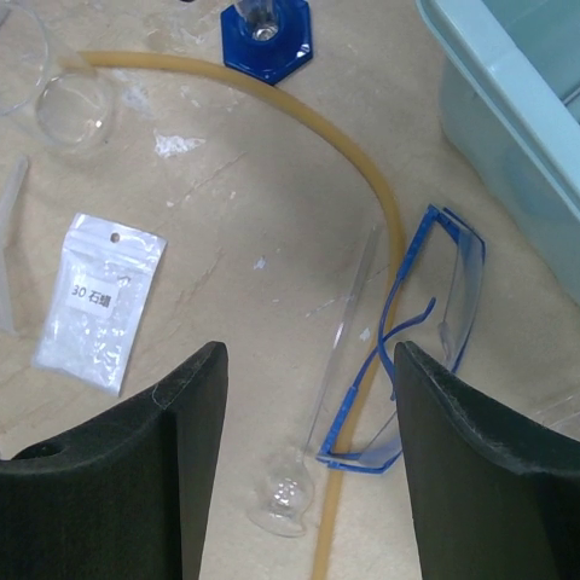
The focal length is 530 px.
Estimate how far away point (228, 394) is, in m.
0.300
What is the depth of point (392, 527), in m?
0.290
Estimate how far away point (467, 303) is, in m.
0.288
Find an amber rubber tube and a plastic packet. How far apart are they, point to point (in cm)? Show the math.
Amber rubber tube: at (115, 59), depth ≈ 30.9 cm
Plastic packet: at (111, 254), depth ≈ 30.6 cm
Gap across the image ≈ 11.6 cm
Depth gap = 30.9 - 30.6 = 0.3 cm
Straight-line distance = √(gap across the image² + depth gap²) = √(11.6² + 0.3²) = 11.6 cm
